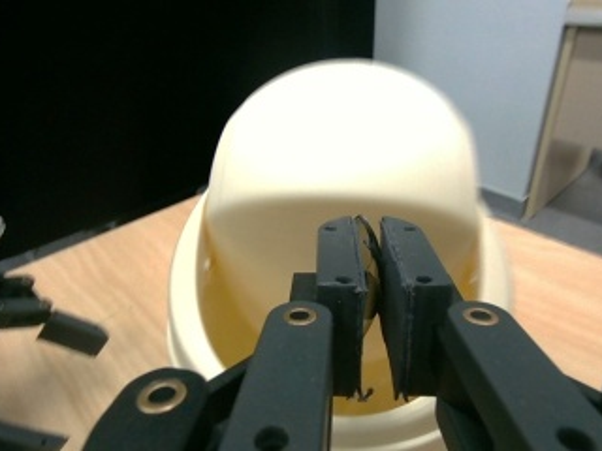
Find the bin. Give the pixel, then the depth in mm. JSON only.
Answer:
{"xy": [339, 158], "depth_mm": 126}

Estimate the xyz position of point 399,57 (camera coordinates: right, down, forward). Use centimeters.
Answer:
(39.0, -66.3, 157.9)

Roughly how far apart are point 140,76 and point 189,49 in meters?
0.17

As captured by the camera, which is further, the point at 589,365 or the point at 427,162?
the point at 589,365

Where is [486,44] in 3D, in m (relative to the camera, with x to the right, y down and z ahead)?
(0.620, -0.608, 1.316)

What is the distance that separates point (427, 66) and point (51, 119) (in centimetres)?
124.1

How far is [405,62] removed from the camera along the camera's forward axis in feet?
5.15

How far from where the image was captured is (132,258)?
0.44 metres

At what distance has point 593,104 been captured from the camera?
3.827 ft

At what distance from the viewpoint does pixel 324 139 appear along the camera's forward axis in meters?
0.13

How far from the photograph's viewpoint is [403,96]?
13.5cm

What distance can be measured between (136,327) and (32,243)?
111.8 cm

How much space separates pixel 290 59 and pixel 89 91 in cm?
67.1

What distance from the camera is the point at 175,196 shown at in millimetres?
1472

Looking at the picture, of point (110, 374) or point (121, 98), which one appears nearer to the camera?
point (110, 374)

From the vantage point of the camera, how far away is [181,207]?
0.52 m

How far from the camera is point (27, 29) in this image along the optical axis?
1028mm

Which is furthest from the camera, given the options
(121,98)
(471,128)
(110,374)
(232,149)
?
(471,128)
